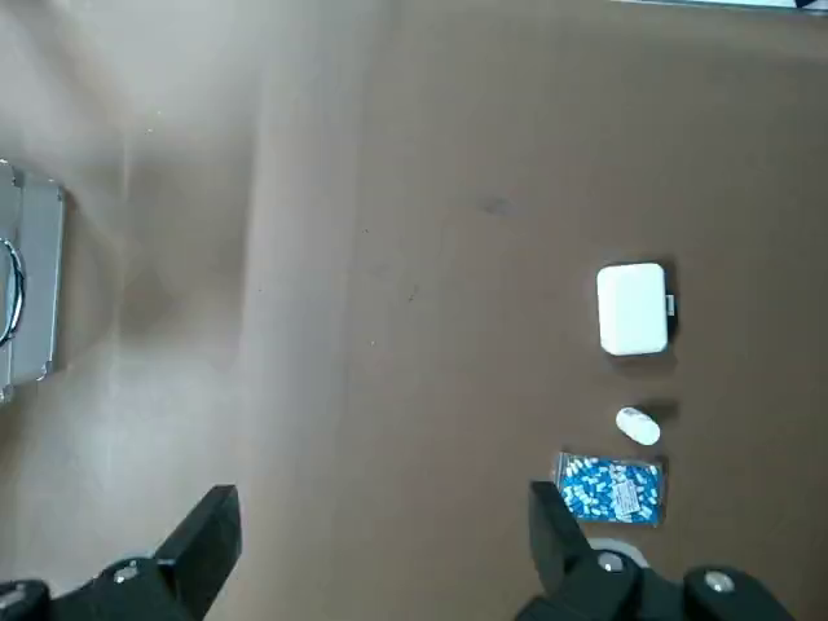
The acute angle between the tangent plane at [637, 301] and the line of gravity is 87 degrees.
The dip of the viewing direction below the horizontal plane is 87 degrees.
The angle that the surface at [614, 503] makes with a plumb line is 89 degrees.
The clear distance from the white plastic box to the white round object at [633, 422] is 0.070 m.
